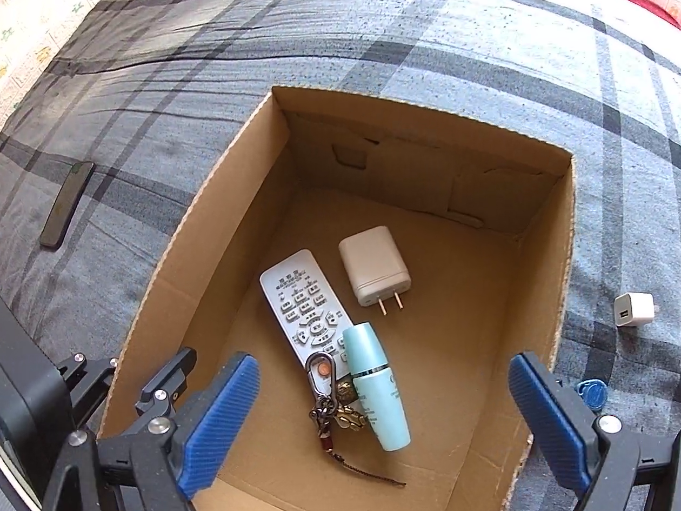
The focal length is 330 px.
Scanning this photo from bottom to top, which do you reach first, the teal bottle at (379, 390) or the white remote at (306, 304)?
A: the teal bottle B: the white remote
A
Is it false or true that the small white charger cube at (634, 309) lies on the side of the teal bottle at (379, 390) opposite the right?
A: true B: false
B
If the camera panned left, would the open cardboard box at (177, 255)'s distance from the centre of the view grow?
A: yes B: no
B
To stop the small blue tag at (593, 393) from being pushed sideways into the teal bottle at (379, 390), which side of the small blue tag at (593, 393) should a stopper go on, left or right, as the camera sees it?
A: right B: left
B
